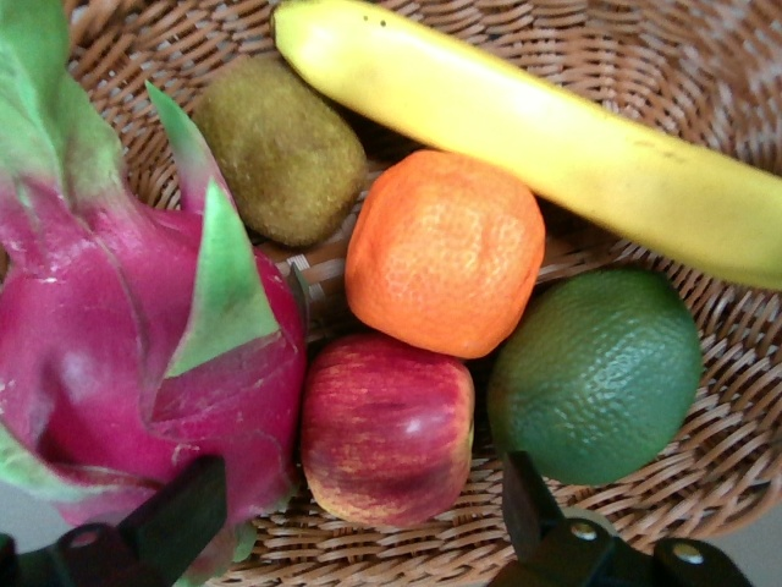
Which side of the green fruit at x=291, y=159 is the banana not on, left or right?
Left.
A gripper heading camera-right to come level with the banana halts here. Which error is this, overshot or stopped short?
Stopped short.
